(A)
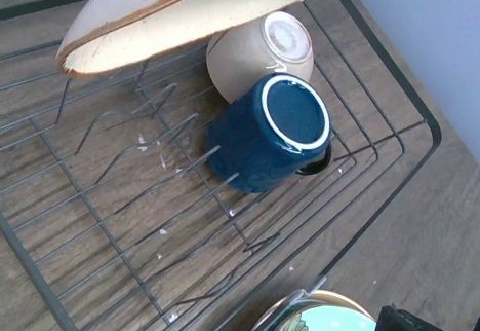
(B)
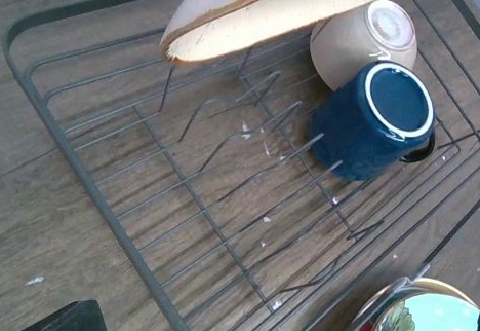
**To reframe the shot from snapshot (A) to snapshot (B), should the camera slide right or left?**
left

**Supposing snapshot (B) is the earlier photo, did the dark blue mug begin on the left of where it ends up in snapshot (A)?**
no

